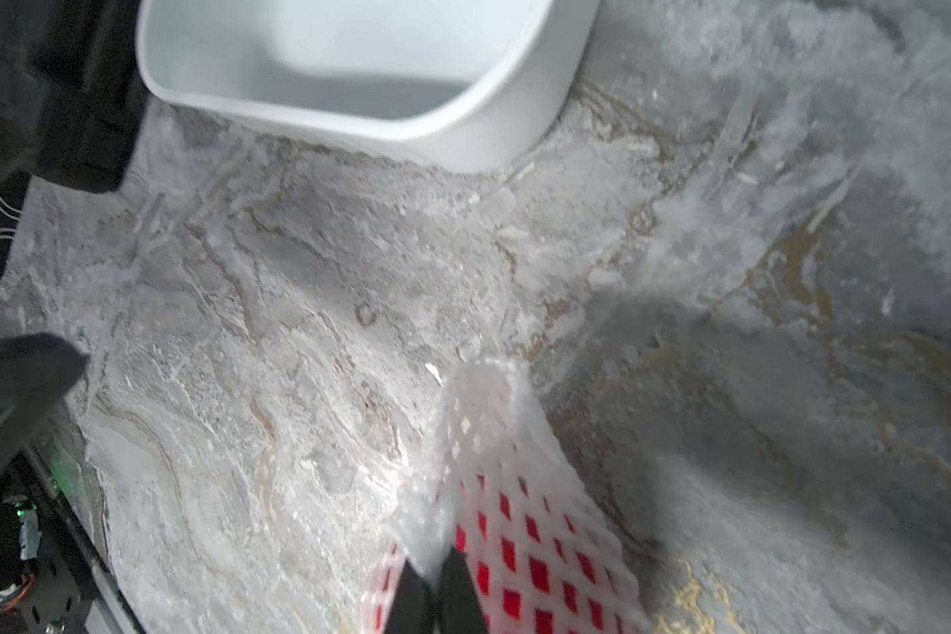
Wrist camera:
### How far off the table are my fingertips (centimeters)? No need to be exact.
9

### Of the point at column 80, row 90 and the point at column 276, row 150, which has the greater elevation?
point at column 80, row 90

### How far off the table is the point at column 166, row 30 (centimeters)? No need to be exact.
5

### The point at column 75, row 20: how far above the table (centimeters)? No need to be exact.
5

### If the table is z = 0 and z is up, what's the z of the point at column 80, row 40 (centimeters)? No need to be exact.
4

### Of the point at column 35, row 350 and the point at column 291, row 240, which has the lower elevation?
point at column 291, row 240

